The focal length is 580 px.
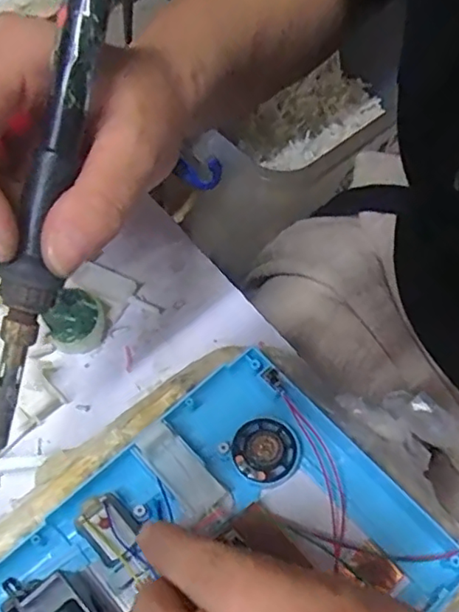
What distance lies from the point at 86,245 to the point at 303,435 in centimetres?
12.9

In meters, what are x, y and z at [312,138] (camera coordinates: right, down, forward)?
(0.139, -0.277, 1.022)

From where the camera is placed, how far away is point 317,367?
38.1 centimetres

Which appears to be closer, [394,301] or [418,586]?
[418,586]

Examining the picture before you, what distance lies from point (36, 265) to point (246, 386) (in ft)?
0.369

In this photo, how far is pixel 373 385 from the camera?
0.377 m

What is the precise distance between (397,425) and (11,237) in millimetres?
188

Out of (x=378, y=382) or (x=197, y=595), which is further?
(x=378, y=382)

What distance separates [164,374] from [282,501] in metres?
0.097

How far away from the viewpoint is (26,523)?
231 millimetres

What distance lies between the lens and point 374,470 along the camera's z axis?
0.819 ft

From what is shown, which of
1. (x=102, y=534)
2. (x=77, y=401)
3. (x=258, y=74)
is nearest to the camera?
(x=102, y=534)

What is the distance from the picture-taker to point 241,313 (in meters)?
0.325

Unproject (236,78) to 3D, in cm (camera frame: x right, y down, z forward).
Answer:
(0.3, -11.2, 30.6)

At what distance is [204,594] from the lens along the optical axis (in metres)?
0.161

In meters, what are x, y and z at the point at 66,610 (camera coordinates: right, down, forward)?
(-0.057, 0.106, 0.189)

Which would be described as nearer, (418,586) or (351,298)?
(418,586)

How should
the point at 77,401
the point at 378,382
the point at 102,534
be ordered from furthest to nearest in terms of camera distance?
the point at 378,382 > the point at 77,401 > the point at 102,534

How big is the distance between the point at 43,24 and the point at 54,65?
1.6 centimetres

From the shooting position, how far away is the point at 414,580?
9.13 inches

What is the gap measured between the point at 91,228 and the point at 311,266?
254mm

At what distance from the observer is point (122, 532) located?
0.223 m

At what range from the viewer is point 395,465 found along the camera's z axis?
25.4cm
